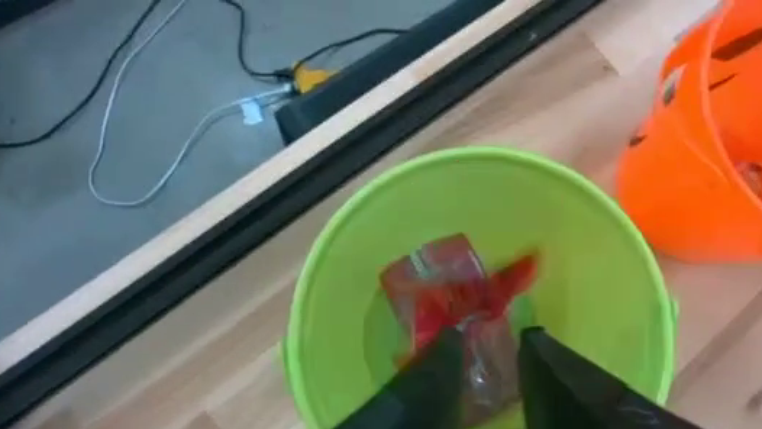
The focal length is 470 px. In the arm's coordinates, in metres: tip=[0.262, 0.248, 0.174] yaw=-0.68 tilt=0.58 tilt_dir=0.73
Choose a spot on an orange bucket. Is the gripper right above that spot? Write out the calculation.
Orange bucket: pixel (761, 176)
Going straight down, the gripper lands at: (436, 363)
Offset right in the picture ≈ 0.220 m
Offset up in the picture ≈ 0.124 m
Picture right, in the arm's axes = (cos(yaw), sin(yaw)) = (cos(-0.68), sin(-0.68)) = (0.778, -0.629)
Picture up, in the arm's axes = (-sin(yaw), cos(yaw)) = (0.629, 0.778)
Move = offset right × picture right + offset up × picture up = 0.220 × (0.778, -0.629) + 0.124 × (0.629, 0.778) = (0.249, -0.042) m
New position = tip + move = (0.262, 0.248) + (0.249, -0.042) = (0.511, 0.206) m
Distance to move = √(0.249² + (-0.042)²) = 0.253 m
Lined up (within 0.02 m)? 0.253 ≥ 0.02, so no
